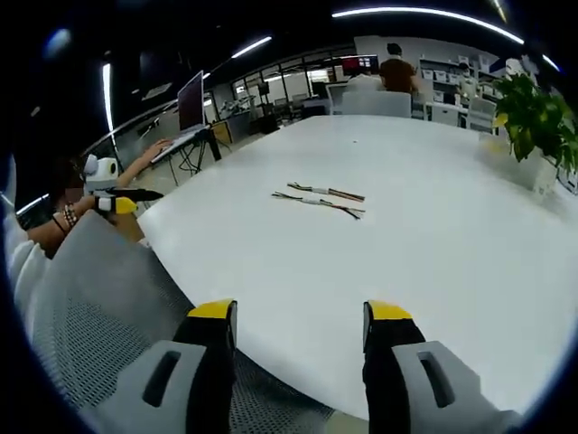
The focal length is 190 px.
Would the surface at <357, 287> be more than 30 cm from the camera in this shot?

No.

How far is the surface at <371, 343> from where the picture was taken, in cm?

7.1 cm.

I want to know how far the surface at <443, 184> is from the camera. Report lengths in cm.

29.1 cm.

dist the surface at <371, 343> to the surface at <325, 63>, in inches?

236.8 in.

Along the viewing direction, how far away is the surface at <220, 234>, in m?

0.309 m.

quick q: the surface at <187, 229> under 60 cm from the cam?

Yes.

